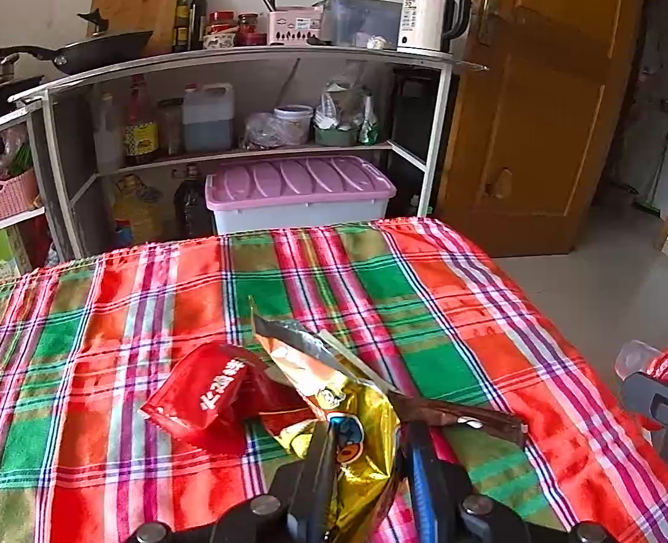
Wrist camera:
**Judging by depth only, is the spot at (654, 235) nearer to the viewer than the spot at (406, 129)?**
no

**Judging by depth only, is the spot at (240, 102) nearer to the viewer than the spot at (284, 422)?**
no

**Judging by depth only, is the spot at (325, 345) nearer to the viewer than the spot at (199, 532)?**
no

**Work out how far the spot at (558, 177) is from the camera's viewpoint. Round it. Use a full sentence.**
The depth of the spot at (558, 177) is 1.28 m.

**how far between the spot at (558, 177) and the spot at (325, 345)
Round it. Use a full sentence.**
The segment joining the spot at (558, 177) and the spot at (325, 345) has a length of 1.50 m.

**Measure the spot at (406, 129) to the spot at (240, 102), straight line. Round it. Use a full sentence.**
The Euclidean distance from the spot at (406, 129) to the spot at (240, 102) measures 0.56 m.

